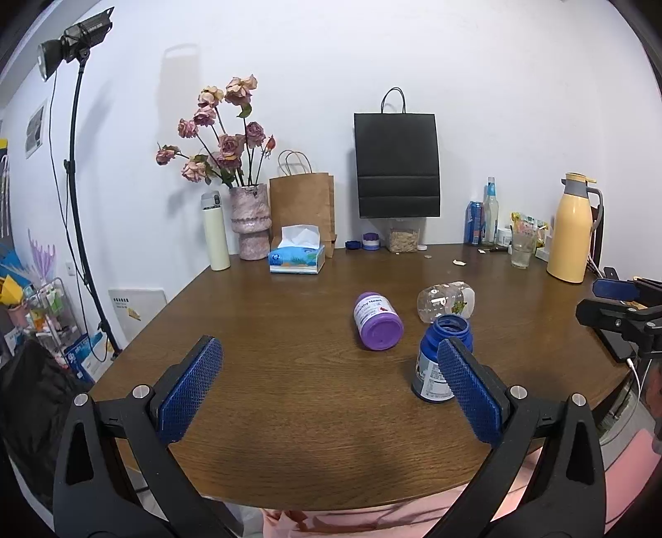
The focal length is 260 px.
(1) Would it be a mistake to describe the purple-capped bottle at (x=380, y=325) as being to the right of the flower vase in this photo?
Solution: no
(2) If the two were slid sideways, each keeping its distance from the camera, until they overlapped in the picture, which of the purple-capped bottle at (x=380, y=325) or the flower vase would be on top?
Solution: the purple-capped bottle
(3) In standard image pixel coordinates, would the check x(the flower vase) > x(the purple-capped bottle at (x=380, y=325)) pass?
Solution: no
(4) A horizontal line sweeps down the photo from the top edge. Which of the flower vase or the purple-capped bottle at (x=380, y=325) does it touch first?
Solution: the flower vase
